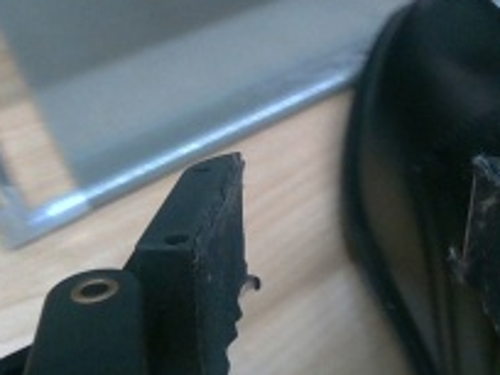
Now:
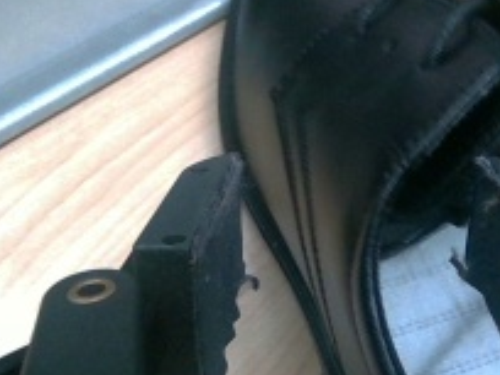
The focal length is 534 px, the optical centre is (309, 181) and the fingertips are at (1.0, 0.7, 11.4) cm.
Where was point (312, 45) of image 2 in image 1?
[452, 137]
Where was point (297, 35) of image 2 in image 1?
[434, 125]
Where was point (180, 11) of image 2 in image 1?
[309, 79]
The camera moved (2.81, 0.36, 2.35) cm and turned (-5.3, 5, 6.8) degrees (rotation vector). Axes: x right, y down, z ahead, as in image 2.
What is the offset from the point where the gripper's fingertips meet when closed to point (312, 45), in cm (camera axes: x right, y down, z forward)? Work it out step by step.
In image 1: (452, 137)
Lens distortion: small
With the camera's turn undone = (452, 137) rotated by (5.3, -5, -6.8) degrees = (396, 74)
Disparity in x = 396 − 312 = 84 px
Pixels from centre = 396 − 309 = 87 px
Depth = (focal length × move right − pixels from centre × move ahead) / disparity = (534 × 2.81 − 87 × 2.35) / 84 = (1500.54 − 204.45) / 84 = 1296.09 / 84 = 15.4 cm
Right of the camera = (x − centre x) × depth / focal length = (312 − 309) × 15.4 / 534 = 0.1 cm
Down from the camera = (y − centre y) × depth / focal length = (45 − 181) × 15.4 / 534 = -3.9 cm
From the fingertips = (right, down, depth) − fingertips = (0.1, -3.9, 15.4) − (1.0, 0.7, 11.4) = (-0.9, -4.6, 4.0) cm
Would closing now pinch that exact spot? no
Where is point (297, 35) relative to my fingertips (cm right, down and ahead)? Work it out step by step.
In image 1: (434, 125)
Lens distortion: small
With the camera's turn undone = (434, 125) rotated by (5.3, -5, -6.8) degrees = (377, 64)
Disparity in x = 377 − 297 = 80 px
Pixels from centre = 377 − 309 = 68 px
Depth = (focal length × move right − pixels from centre × move ahead) / disparity = (534 × 2.81 − 68 × 2.35) / 80 = (1500.54 − 159.8) / 80 = 1340.74 / 80 = 16.8 cm
Right of the camera = (x − centre x) × depth / focal length = (297 − 309) × 16.8 / 534 = -0.4 cm
Down from the camera = (y − centre y) × depth / focal length = (35 − 181) × 16.8 / 534 = -4.6 cm
From the fingertips = (right, down, depth) − fingertips = (-0.4, -4.6, 16.8) − (1.0, 0.7, 11.4) = (-1.4, -5.3, 5.4) cm
Would closing now pinch that exact spot? no
